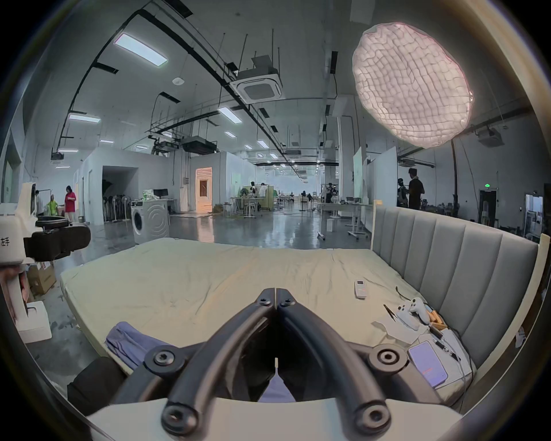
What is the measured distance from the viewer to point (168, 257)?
0.938 metres

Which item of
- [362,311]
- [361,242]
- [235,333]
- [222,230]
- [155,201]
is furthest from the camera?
[222,230]

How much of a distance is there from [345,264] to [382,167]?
2827mm

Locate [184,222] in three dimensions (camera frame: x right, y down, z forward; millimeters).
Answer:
(-3159, 78, 5061)

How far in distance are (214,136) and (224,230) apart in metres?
5.549

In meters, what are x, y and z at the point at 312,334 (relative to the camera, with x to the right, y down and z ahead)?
(0.017, 0.052, 0.061)

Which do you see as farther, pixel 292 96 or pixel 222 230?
pixel 292 96

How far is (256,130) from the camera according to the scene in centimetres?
703.8

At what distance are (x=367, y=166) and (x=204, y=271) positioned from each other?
440.2 centimetres

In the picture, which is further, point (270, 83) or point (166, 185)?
point (166, 185)

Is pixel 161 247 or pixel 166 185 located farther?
pixel 166 185

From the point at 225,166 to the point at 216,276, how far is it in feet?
23.137

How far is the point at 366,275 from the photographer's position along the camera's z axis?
2.438 feet

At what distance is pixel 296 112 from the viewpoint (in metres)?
6.522

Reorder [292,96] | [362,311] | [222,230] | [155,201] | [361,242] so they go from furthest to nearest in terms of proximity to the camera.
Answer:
[292,96]
[222,230]
[361,242]
[155,201]
[362,311]

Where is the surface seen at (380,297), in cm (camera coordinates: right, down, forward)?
(44.4, 32.3, 54.9)

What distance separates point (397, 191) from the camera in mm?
2153

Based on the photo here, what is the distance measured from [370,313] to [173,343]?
662mm

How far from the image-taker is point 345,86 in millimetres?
4309

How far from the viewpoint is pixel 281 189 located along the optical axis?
7474 mm

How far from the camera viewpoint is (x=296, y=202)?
7175 mm

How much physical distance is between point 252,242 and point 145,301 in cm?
271.9

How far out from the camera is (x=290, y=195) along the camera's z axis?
7106mm
